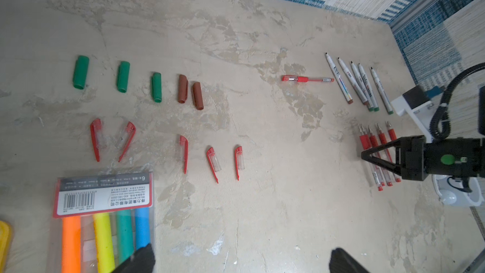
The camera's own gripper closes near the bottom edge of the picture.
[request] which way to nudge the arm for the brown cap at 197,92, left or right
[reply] left
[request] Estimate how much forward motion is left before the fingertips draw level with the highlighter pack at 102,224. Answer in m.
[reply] 0.083
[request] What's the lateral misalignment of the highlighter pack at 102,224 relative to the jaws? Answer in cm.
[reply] left: 15.2
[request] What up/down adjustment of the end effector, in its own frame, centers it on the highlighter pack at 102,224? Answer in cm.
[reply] down: 6.5
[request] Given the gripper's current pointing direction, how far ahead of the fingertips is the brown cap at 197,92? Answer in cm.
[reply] 23.8
